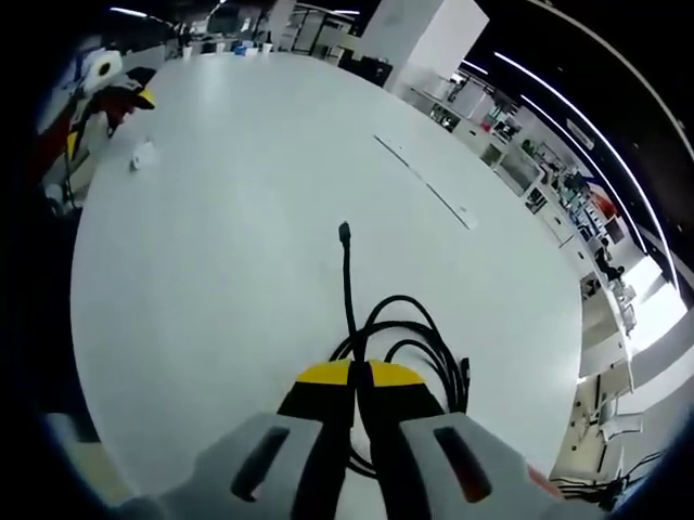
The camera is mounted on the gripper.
(1) I'd like to know the distance between the surface at x=315, y=85 and the surface at x=195, y=265. (Unit: inches) Just the number.
Solution: 31.5
(2) I'd like to know the distance between the surface at x=549, y=211 and the surface at x=488, y=138. (Unit: inches) Just the number.
Solution: 36.9
(3) I'd like to know the distance between the surface at x=359, y=447 and the surface at x=547, y=327. (Unit: inches) Just the number.
Solution: 16.4
(4) Is it the case that the surface at x=488, y=138 is closer to the camera than the surface at x=549, y=211? (Y/N)
Solution: N.
(5) Identify whichever of the surface at x=359, y=447 and the surface at x=521, y=392 lies farther from the camera.
Solution: surface at x=521, y=392
(6) Tell me if the surface at x=547, y=327 is nearer to the camera than 24in. (Y/N)
Solution: Y.
(7) The surface at x=315, y=85 — depth? (Unit: inches) Just the number.
Solution: 25.3
(8) camera to the surface at x=195, y=265 distance pls
(Unit: inches) Just the number.
Solution: 6.6
